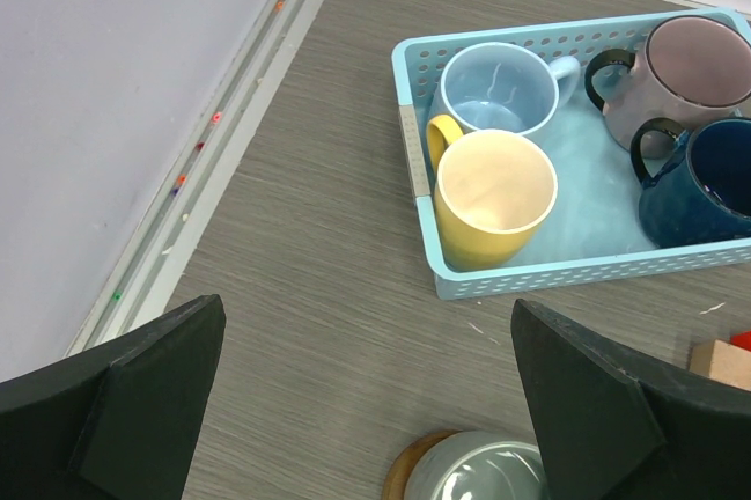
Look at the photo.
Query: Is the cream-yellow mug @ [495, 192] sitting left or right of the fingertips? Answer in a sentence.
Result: Compared with the jaws, the cream-yellow mug @ [495, 192] is off to the right.
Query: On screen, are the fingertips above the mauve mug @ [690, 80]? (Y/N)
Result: N.
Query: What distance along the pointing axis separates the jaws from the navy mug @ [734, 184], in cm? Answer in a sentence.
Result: The gripper's remaining advance to be level with the navy mug @ [734, 184] is 21.7 centimetres.
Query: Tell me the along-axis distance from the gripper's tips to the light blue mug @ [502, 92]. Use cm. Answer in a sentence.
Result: For the fingertips to be even with the light blue mug @ [502, 92], the arm must advance 29.1 centimetres.
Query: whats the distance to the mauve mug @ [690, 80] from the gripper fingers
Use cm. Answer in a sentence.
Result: Measured at the fingertips, my distance to the mauve mug @ [690, 80] is 37.2 centimetres.
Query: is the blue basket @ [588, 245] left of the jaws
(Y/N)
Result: N
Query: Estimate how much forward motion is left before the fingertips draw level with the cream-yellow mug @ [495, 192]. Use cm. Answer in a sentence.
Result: Projected onto the approach axis, the distance from the fingertips to the cream-yellow mug @ [495, 192] comes to 17.0 centimetres.
